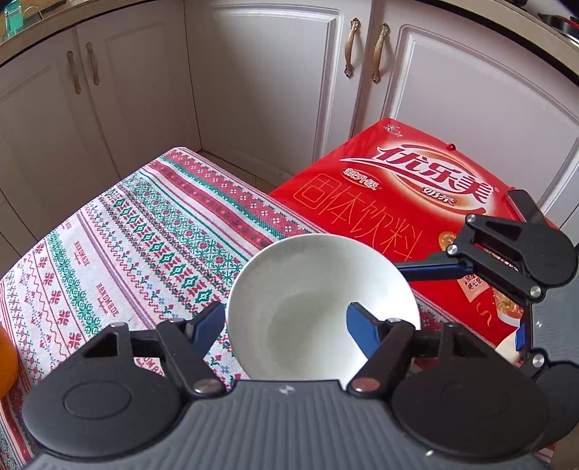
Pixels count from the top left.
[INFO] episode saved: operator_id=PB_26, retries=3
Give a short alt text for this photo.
A robot gripper reaches around a white bowl on a patterned tablecloth in a kitchen.

What's the distance to pixel (162,70) from the camera position? (Unit: cm)
Around 69.3 centimetres

What's the camera depth reading for pixel (430,59)? (Unit: cm)
Around 38.2 centimetres

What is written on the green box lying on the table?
The box is red, and it reads "Juanita's".

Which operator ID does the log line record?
The log line records the operator ID PB_26.

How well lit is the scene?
The scene is brightly and fairly evenly lit, with clear detail on the tablecloth.

From where the camera is, is pixel (207,202) the more distant one compared to the desk @ (127,245)? True or false?
True

